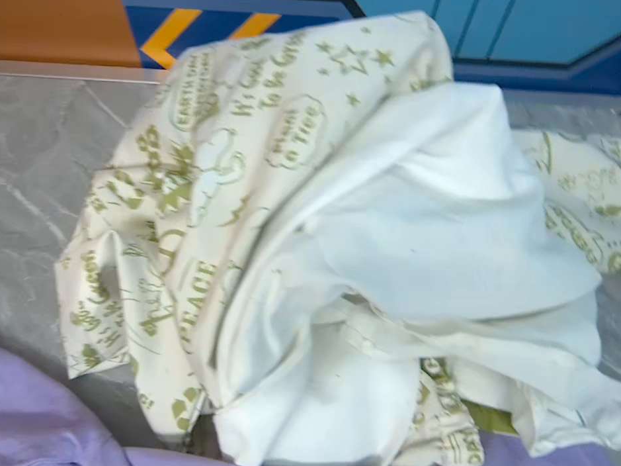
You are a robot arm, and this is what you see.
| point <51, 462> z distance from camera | 263 mm |
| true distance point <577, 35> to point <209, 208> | 446 mm |
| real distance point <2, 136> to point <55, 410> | 290 mm |
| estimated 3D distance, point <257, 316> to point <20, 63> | 473 mm |
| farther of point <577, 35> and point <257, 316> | Point <577, 35> |
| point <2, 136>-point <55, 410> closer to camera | Point <55, 410> |
